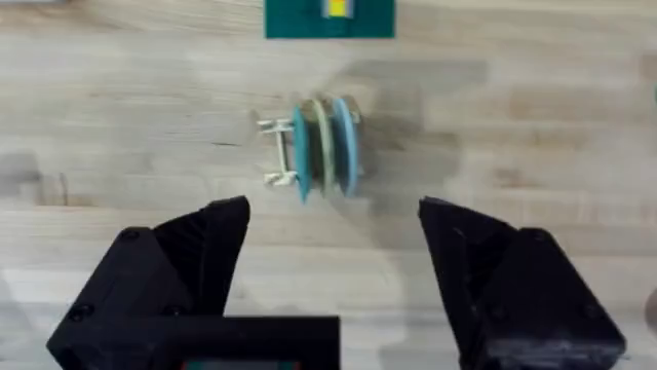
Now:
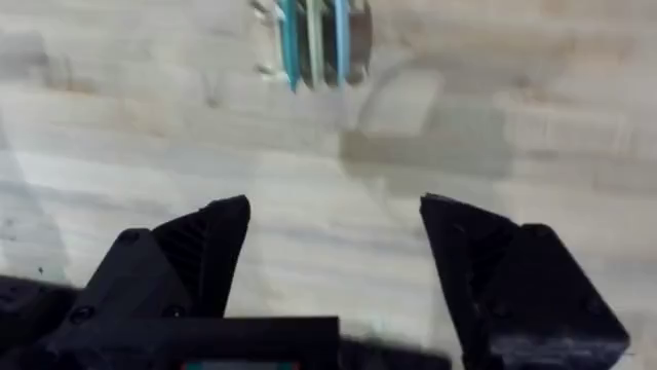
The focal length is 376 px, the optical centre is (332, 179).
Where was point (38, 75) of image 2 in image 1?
[30, 192]
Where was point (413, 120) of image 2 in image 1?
[408, 211]
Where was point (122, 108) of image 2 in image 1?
[123, 218]
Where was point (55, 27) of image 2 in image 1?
[49, 144]
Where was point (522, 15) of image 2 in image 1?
[493, 117]
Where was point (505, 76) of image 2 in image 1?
[484, 168]
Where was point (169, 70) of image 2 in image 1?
[172, 179]
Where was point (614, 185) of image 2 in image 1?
[582, 252]
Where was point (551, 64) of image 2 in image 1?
[521, 156]
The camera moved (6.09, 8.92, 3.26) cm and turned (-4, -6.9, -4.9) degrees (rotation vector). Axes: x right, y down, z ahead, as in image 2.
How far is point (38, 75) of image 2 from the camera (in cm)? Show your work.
In image 1: (30, 192)
Lens distortion: small
Without the rotation = (30, 192) rotated by (4, 6.9, 4.9) degrees = (99, 144)
Disparity in y = 144 - 75 = 69 px
Pixels from centre = 144 - 179 = -35 px
Depth = (focal length × move down - pixels from centre × move ahead) / disparity = (376 × 8.92 - (-35) × 3.26) / 69 = (3353.92 - (-114.1)) / 69 = 3468.02 / 69 = 50.3 cm
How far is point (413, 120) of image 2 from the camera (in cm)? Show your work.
In image 1: (408, 211)
Lens distortion: small
Without the rotation = (408, 211) rotated by (4, 6.9, 4.9) degrees = (454, 194)
Disparity in y = 194 - 120 = 74 px
Pixels from centre = 194 - 179 = 15 px
Depth = (focal length × move down - pixels from centre × move ahead) / disparity = (376 × 8.92 - 15 × 3.26) / 74 = (3353.92 - 48.9) / 74 = 3305.02 / 74 = 44.7 cm
